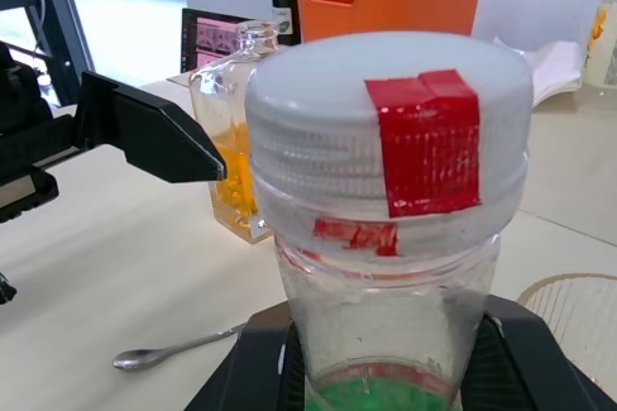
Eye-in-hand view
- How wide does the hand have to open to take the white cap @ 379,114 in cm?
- 3.4 centimetres
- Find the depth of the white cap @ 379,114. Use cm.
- 5.3 centimetres
